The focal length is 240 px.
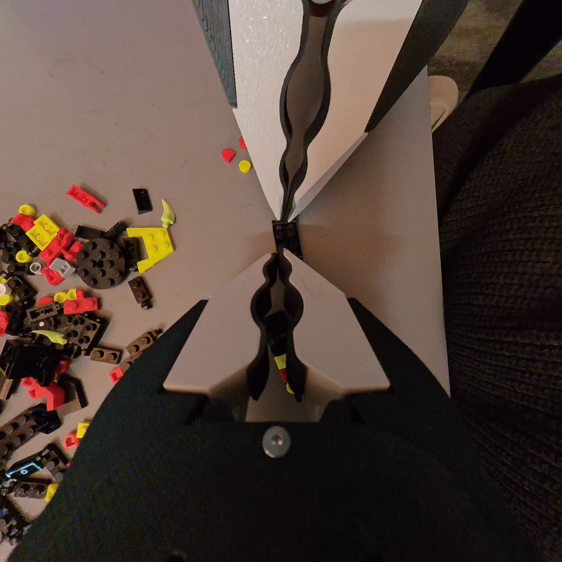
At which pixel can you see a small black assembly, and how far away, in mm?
(277, 333), 148 mm

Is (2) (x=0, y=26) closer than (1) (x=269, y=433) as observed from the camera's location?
No

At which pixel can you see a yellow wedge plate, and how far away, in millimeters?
[153,246], 153 millimeters

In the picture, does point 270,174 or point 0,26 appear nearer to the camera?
point 270,174

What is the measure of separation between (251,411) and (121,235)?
0.142 meters

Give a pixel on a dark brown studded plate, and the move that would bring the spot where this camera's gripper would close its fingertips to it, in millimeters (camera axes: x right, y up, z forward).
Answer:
(287,240), offset (4, 13, 6)

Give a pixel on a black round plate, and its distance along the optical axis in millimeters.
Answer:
(102, 263), 149 millimeters

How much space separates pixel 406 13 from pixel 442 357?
0.558 ft

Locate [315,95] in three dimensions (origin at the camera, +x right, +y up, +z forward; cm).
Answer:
(2.5, 13.7, 17.4)

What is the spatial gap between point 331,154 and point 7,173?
0.697 ft

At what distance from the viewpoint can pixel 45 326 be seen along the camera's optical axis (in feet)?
0.474

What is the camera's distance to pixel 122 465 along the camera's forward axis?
0.047m

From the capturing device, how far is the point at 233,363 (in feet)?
0.232

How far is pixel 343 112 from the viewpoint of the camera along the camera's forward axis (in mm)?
97

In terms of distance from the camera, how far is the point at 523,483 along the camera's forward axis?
10.4 centimetres

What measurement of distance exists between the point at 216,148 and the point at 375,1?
120 millimetres

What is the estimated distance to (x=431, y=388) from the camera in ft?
0.214

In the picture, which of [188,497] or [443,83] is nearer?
[188,497]

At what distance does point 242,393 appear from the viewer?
6.9 centimetres

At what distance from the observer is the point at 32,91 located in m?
0.166

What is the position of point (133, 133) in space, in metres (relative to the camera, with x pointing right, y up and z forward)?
(-0.103, 0.103, 0.165)

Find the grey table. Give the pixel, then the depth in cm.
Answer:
(121, 91), 16.9 cm
